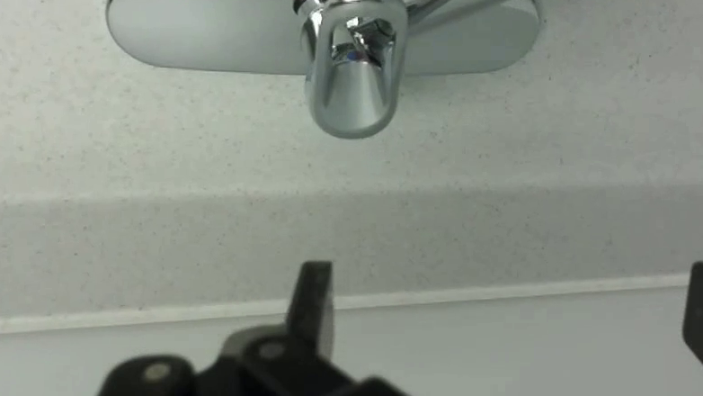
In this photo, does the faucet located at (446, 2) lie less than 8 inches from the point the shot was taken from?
No
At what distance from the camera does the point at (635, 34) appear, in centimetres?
The camera is 43.5 centimetres from the point at (635, 34).
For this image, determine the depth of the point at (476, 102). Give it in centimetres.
45.7 centimetres, roughly.
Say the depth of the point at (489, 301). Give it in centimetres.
44.9 centimetres.
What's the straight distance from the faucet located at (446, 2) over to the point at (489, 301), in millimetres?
That's roughly 225 millimetres.
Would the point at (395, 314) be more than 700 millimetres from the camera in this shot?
No
